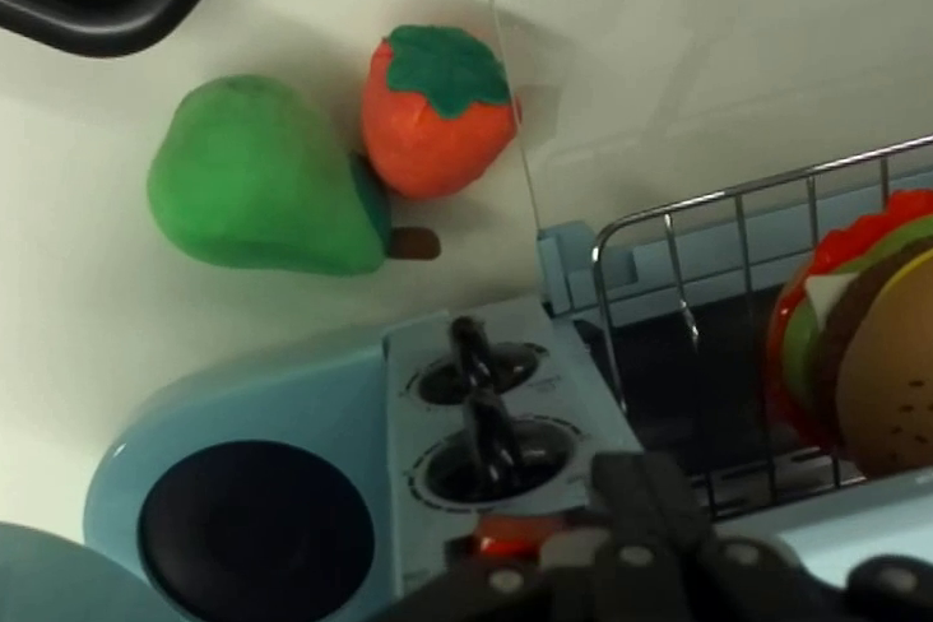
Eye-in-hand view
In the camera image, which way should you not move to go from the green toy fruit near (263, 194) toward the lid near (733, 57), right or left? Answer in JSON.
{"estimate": "left"}
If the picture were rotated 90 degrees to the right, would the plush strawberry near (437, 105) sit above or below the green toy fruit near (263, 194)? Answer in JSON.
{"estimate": "below"}
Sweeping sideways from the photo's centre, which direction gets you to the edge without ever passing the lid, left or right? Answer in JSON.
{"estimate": "left"}
